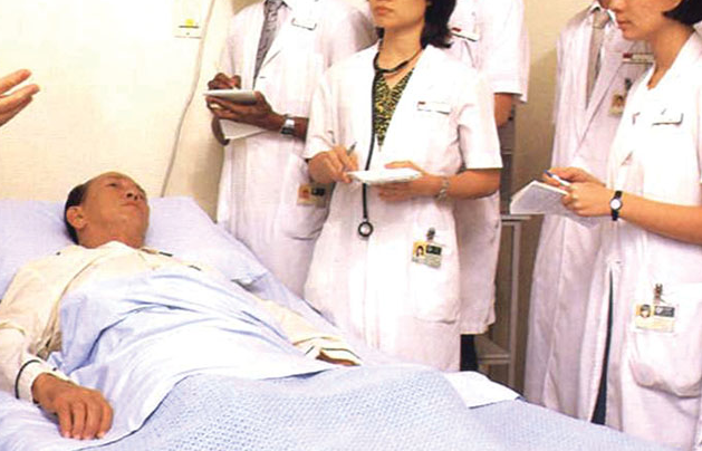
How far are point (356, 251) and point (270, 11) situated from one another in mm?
866

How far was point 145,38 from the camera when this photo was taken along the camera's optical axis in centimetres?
341

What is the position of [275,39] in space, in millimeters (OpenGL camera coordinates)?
(-215, 526, -3279)

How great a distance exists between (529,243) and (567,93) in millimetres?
1083

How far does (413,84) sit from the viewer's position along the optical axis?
283cm

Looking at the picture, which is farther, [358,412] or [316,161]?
[316,161]

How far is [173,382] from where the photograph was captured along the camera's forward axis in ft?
6.27

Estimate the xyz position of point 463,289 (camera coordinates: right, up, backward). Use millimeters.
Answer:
(308, -175, -3181)

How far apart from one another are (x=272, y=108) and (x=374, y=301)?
72 centimetres

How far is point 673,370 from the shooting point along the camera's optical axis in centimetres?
236

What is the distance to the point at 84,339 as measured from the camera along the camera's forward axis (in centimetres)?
225

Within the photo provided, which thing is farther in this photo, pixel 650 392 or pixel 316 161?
pixel 316 161

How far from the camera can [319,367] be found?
203cm

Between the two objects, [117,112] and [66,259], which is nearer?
[66,259]

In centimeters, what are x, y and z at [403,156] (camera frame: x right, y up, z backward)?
(13, 17, -281)

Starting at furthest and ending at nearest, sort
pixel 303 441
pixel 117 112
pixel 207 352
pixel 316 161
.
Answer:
1. pixel 117 112
2. pixel 316 161
3. pixel 207 352
4. pixel 303 441

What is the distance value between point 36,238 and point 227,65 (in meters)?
0.87

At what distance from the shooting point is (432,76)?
2.83 m

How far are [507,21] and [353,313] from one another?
3.25 feet

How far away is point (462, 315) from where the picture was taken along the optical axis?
320 centimetres

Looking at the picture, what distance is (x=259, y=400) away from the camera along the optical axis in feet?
5.94

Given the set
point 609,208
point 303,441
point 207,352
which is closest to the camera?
point 303,441

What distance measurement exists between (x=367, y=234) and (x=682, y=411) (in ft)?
2.77
